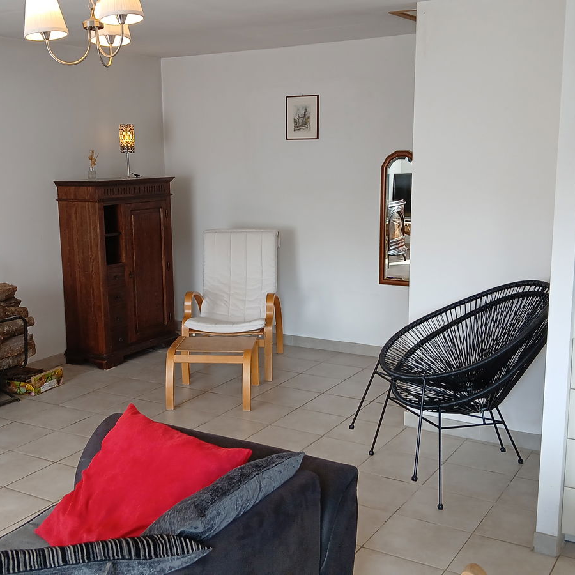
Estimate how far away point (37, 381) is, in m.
4.881
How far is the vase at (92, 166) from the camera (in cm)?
554.0
